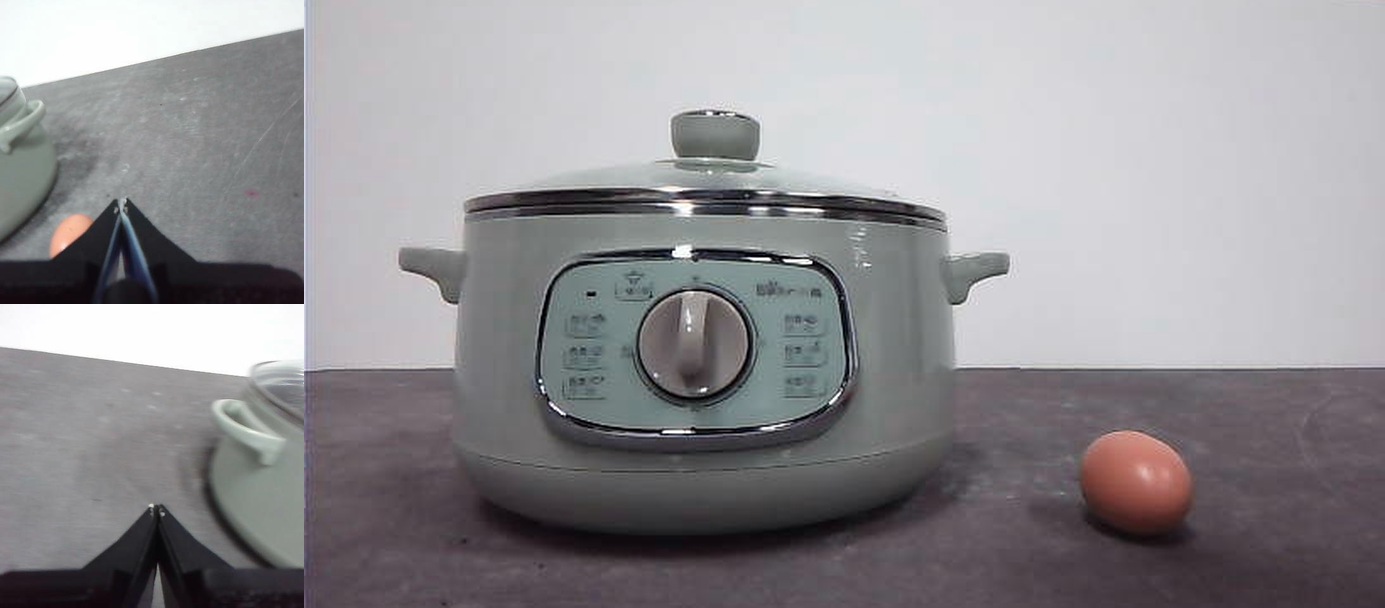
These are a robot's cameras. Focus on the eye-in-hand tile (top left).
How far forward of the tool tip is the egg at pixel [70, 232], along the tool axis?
10.2cm.
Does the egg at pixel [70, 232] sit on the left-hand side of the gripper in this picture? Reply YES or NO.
YES.
